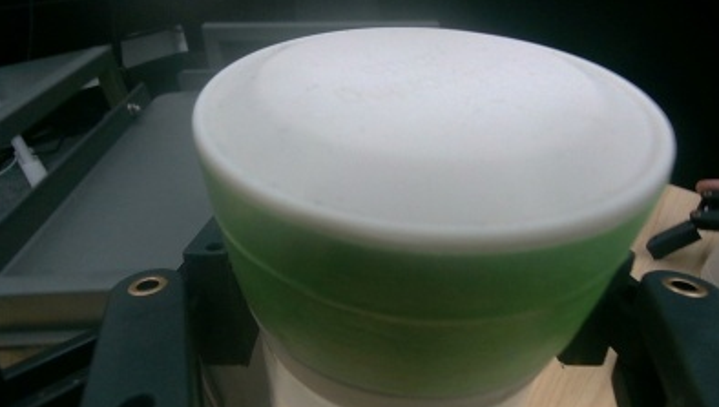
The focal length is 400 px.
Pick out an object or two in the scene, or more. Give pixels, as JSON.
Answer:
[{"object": "tray", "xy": [108, 208]}, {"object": "jar", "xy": [427, 216]}]

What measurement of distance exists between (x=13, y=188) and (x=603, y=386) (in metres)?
1.986

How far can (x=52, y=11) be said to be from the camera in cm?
164.4

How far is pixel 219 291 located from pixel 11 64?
2.103 meters

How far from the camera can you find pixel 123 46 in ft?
5.430

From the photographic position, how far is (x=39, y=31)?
1.639 m

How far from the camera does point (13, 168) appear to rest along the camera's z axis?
1612mm

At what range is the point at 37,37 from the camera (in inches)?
64.66

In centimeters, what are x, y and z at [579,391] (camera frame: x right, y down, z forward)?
(13.2, 11.3, 23.5)

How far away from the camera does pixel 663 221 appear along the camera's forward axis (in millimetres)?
333

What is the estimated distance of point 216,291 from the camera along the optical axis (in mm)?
79

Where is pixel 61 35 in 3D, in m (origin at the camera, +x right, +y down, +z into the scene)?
(-1.283, -0.722, 1.694)

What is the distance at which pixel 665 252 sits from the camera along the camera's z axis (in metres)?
0.295

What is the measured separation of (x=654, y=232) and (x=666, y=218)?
0.085 ft
